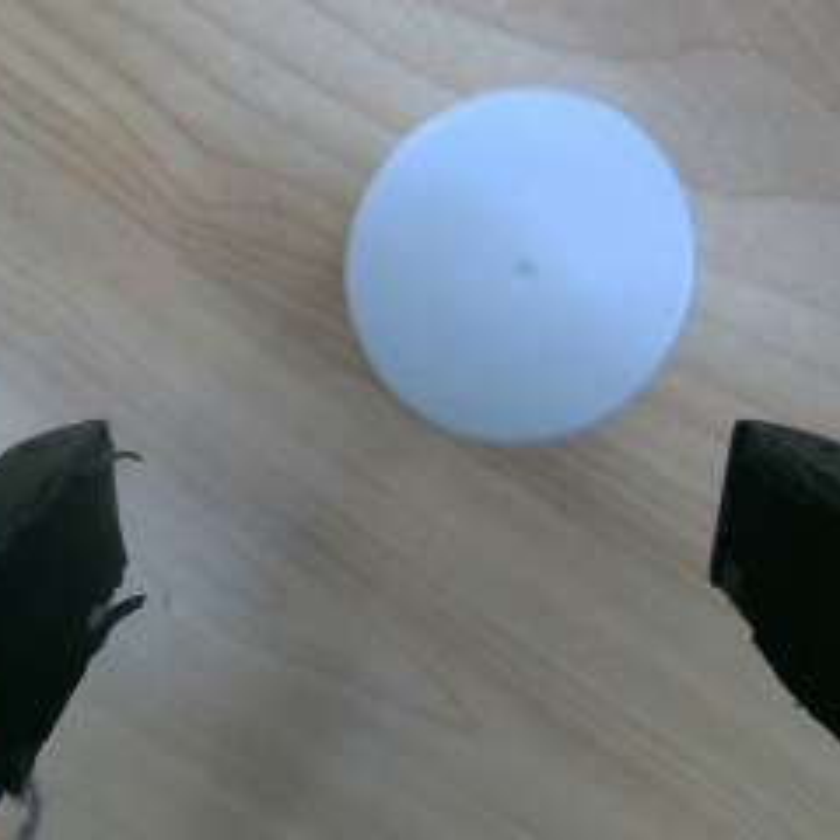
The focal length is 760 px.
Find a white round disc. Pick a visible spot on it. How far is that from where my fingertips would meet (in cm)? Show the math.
Where the fingertips would meet: at (415, 463), depth ≈ 11.2 cm
White round disc: at (519, 243), depth ≈ 8.5 cm
Forward = object depth - fingertip depth = 8.5 - 11.2 = -2.7 cm
Right of the fingertips ≈ 1.0 cm
Down from the fingertips ≈ -2.6 cm
Distance = √(forward² + right² + down²) = √((-2.7)² + 1.0² + (-2.6)²) = 3.9 cm
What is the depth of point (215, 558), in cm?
15.2
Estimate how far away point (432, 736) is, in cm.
16.1
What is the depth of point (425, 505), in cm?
14.9
